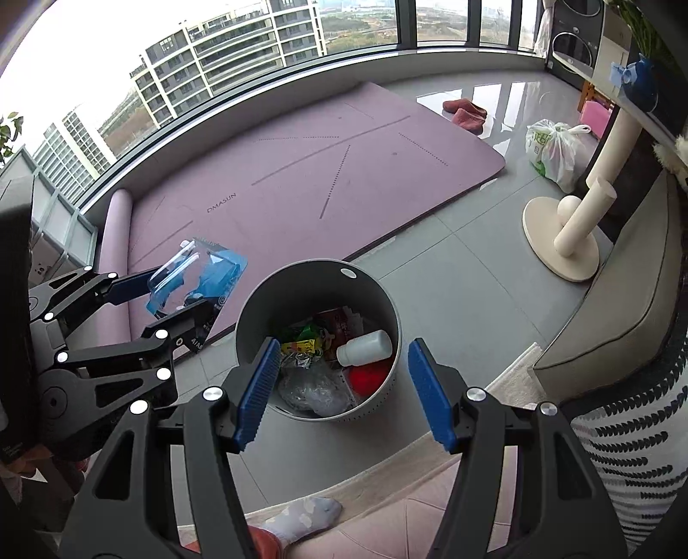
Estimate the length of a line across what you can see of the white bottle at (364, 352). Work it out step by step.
Physical size ~ 4.2 cm
Endpoints: (359, 337), (368, 363)
Apparent size = sqrt((368 - 359)**2 + (363 - 337)**2) = 28 px
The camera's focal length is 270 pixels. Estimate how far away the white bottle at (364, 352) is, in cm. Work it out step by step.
Distance from the camera = focal length * physical size / apparent size = 270 * 4.2 / 28 = 40.5 cm
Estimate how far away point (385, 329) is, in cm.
42.5
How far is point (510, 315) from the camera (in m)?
0.573
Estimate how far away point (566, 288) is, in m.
0.573
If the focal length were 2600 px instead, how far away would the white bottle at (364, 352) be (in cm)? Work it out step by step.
Distance from the camera = focal length * physical size / apparent size = 2600 * 4.2 / 28 = 390.0 cm
